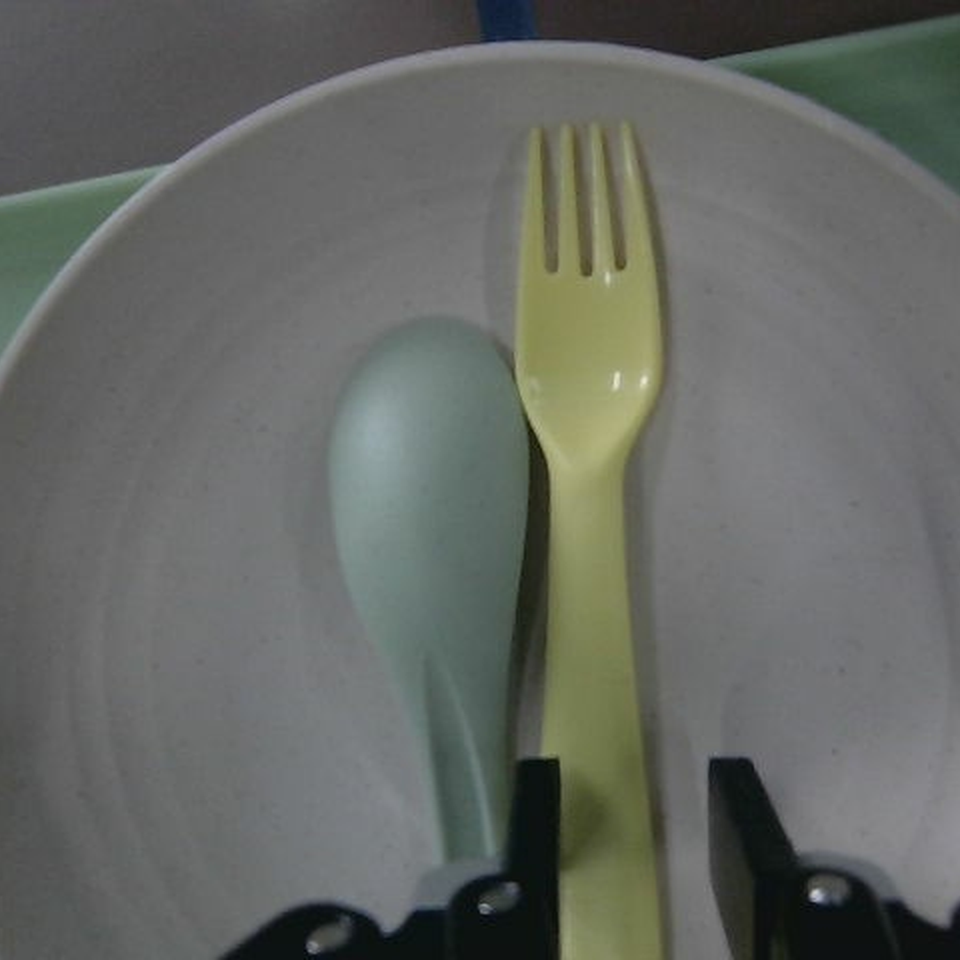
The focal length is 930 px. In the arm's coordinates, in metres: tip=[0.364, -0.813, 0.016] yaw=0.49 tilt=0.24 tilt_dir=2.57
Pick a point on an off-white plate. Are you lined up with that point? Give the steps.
Off-white plate: pixel (921, 503)
Where the gripper would land: (633, 815)
Gap right in the image ≈ 0.051 m
Gap up in the image ≈ 0.053 m
Image right, in the arm's axes = (cos(yaw), sin(yaw)) = (cos(0.49), sin(0.49)) = (0.882, 0.471)
Image up, in the arm's axes = (-sin(yaw), cos(yaw)) = (-0.471, 0.882)
Move = gap right × image right + gap up × image up = 0.051 × (0.882, 0.471) + 0.053 × (-0.471, 0.882) = (0.020, 0.071) m
Target = tip + move = (0.364, -0.813) + (0.020, 0.071) = (0.384, -0.742) m
Length of the move = √(0.020² + 0.071²) = 0.074 m
Lined up (within 0.02 m)? 0.074 ≥ 0.02, so no
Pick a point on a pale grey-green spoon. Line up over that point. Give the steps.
Pale grey-green spoon: pixel (431, 503)
Where the gripper would land: (633, 815)
Gap right in the image ≈ -0.032 m
Gap up in the image ≈ 0.055 m
Image right, in the arm's axes = (cos(yaw), sin(yaw)) = (cos(0.49), sin(0.49)) = (0.882, 0.471)
Image up, in the arm's axes = (-sin(yaw), cos(yaw)) = (-0.471, 0.882)
Move = gap right × image right + gap up × image up = -0.032 × (0.882, 0.471) + 0.055 × (-0.471, 0.882) = (-0.054, 0.033) m
Target = tip + move = (0.364, -0.813) + (-0.054, 0.033) = (0.310, -0.780) m
Length of the move = √((-0.054)² + 0.033²) = 0.063 m
Lined up before moving (within 0.02 m)? 0.063 ≥ 0.02, so no
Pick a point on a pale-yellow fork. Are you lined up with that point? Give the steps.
Pale-yellow fork: pixel (591, 383)
Where the gripper would land: (633, 815)
Gap right in the image ≈ -0.005 m
Gap up in the image ≈ 0.076 m
Image right, in the arm's axes = (cos(yaw), sin(yaw)) = (cos(0.49), sin(0.49)) = (0.882, 0.471)
Image up, in the arm's axes = (-sin(yaw), cos(yaw)) = (-0.471, 0.882)
Move = gap right × image right + gap up × image up = -0.005 × (0.882, 0.471) + 0.076 × (-0.471, 0.882) = (-0.040, 0.065) m
Target = tip + move = (0.364, -0.813) + (-0.040, 0.065) = (0.324, -0.748) m
Length of the move = √((-0.040)² + 0.065²) = 0.076 m
Lined up (within 0.02 m)? 0.076 ≥ 0.02, so no
